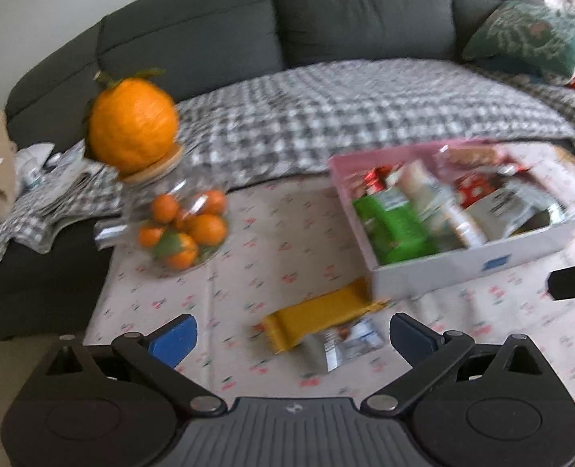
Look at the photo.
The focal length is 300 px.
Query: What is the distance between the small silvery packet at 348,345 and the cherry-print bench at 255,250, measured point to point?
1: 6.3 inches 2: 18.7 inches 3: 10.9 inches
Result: 1: 6.3 inches
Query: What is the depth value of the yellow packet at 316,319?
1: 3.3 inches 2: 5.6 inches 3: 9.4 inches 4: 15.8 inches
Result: 3: 9.4 inches
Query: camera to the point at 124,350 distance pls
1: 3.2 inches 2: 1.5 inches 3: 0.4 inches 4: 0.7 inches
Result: 1: 3.2 inches
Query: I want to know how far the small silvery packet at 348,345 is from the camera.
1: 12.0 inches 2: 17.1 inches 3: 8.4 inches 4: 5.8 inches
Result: 3: 8.4 inches
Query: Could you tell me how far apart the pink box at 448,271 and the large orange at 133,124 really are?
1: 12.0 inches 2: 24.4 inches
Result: 1: 12.0 inches
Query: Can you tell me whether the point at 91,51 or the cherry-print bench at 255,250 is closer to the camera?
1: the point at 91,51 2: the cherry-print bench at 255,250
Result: 2: the cherry-print bench at 255,250
